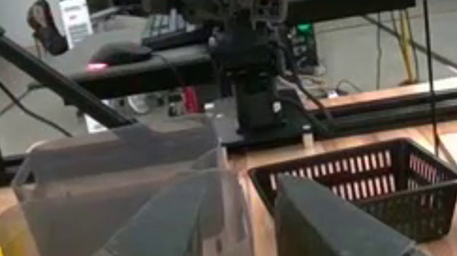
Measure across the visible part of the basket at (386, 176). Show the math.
Actual size ≈ 14.9 cm
Edge pixels: (283, 163), (456, 199)
Apparent size = √((456 - 283)² + (199 - 163)²) = 177 px
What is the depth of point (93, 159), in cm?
73.9
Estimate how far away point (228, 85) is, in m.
0.78
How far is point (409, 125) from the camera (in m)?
0.74
